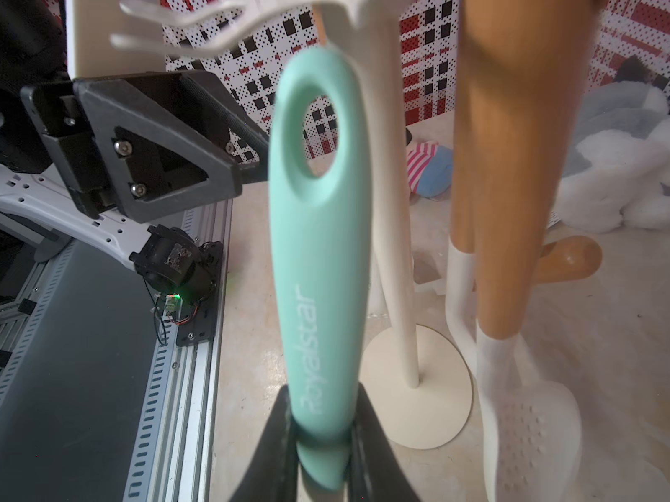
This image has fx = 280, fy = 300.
farther of the point at (221, 107) and the point at (647, 250): the point at (647, 250)
measured depth of the point at (167, 452): 0.404 m
viewer distance to the point at (42, 123): 0.125 m
the point at (27, 242) depth estimate: 0.763 m
the point at (135, 150) z-depth: 0.134 m
the point at (620, 227) depth estimate: 0.422 m
